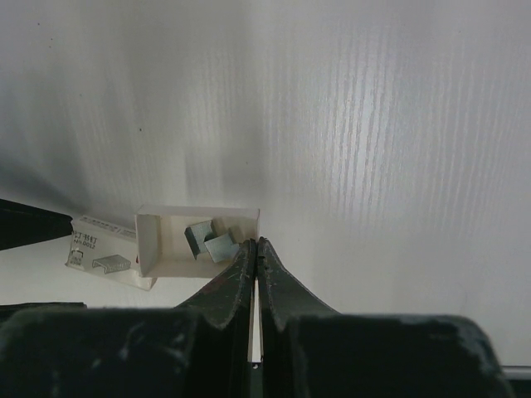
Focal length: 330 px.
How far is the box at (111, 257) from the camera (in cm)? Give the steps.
True span ≈ 3.2 cm
Opposite edges: (105, 278), (121, 226)
Apparent span = √((121 − 105)² + (278 − 226)²) = 54 px
Distance = focal length × true span ÷ apparent span = 330 × 3.2 ÷ 54 = 19.6 cm
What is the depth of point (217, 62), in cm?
16.5
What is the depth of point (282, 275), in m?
0.10
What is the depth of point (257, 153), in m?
0.18
